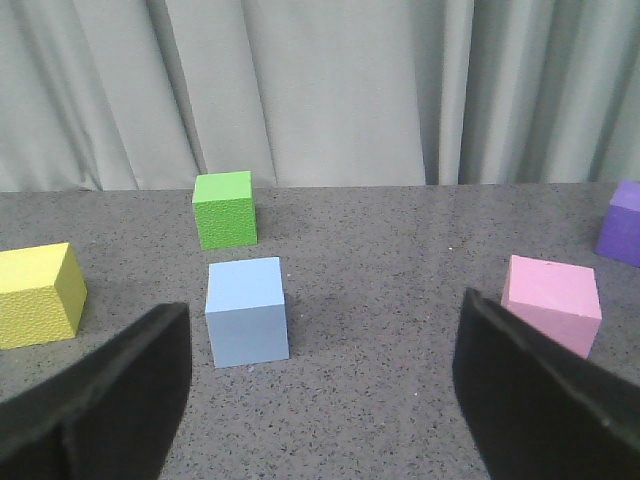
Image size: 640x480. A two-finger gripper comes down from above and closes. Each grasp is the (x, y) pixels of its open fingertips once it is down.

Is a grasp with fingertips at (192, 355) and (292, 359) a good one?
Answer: No

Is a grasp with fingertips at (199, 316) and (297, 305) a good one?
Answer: Yes

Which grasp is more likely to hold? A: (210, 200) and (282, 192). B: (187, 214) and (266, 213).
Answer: B

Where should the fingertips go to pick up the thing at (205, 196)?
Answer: [[189, 213], [263, 206]]

